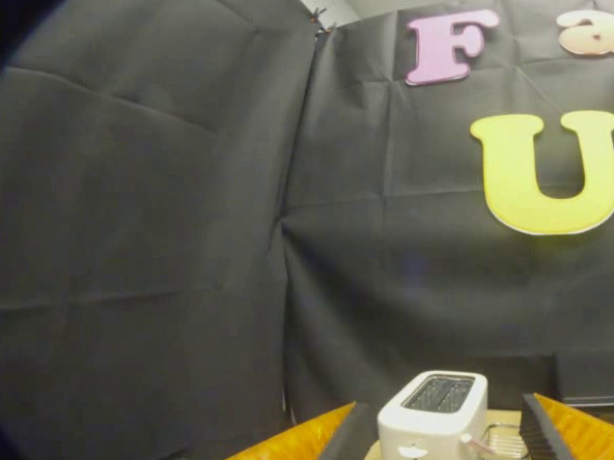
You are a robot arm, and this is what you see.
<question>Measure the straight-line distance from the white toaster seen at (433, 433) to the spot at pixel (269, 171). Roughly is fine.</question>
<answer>0.74 m</answer>
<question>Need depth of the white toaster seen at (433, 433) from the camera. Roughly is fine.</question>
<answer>0.31 m</answer>
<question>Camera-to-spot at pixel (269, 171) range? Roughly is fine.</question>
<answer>0.85 m</answer>
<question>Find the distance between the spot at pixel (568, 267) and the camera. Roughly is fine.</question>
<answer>0.50 m</answer>
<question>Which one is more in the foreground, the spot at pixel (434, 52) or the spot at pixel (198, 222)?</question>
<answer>The spot at pixel (198, 222)</answer>
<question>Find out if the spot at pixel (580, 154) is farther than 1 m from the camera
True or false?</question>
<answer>False</answer>
